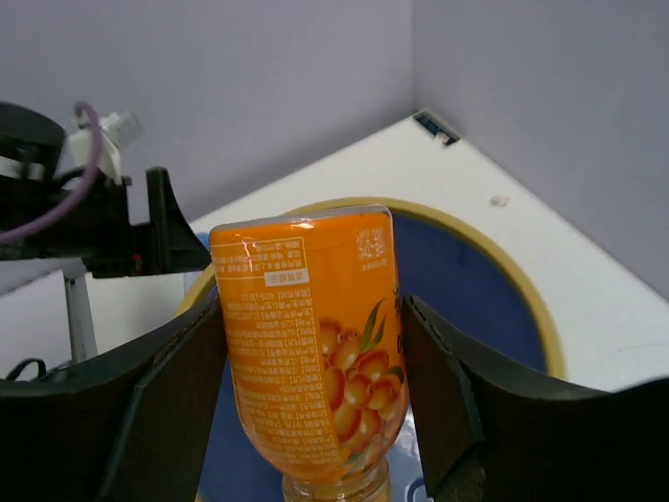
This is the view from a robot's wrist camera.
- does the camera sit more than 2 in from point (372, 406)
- yes
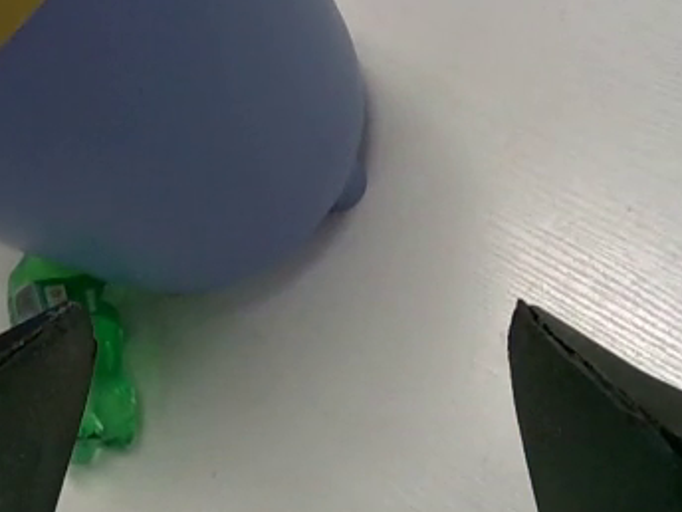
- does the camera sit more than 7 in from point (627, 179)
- yes
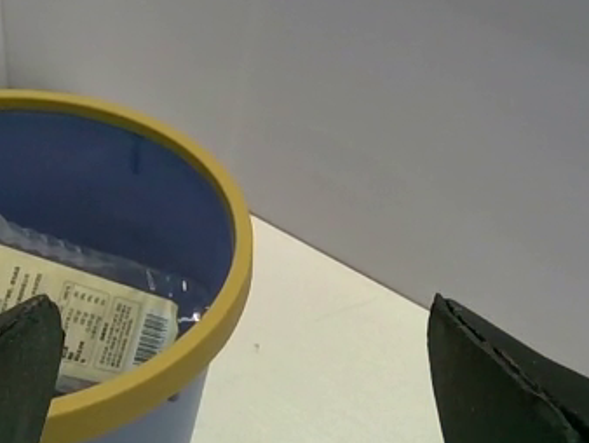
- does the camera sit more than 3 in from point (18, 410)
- yes
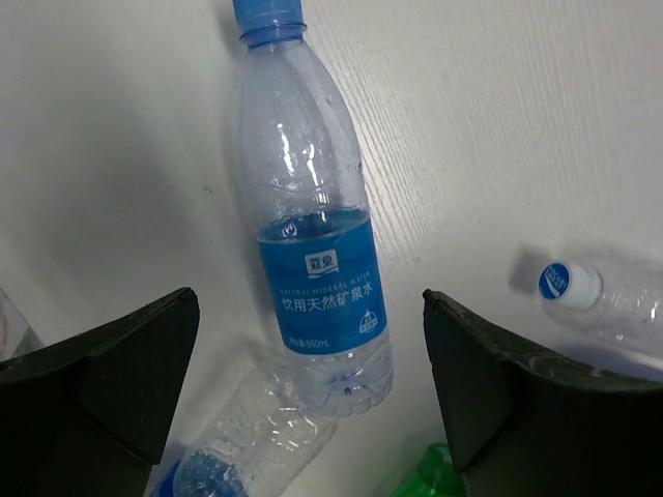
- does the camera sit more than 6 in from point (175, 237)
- yes
